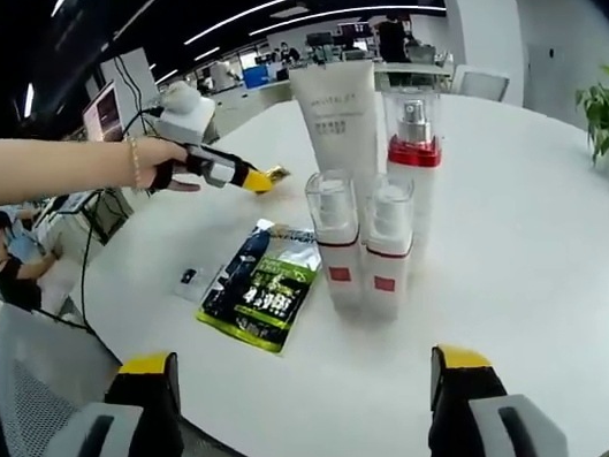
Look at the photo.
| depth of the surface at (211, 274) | 29.1 centimeters. |
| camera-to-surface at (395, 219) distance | 13.1 centimeters. |
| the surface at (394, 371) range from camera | 15.8 centimeters. |
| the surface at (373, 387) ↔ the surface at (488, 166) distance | 41.7 centimeters. |
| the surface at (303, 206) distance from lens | 35.6 centimeters. |
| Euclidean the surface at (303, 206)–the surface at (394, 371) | 25.5 centimeters. |
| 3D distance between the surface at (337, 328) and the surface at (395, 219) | 11.9 centimeters. |
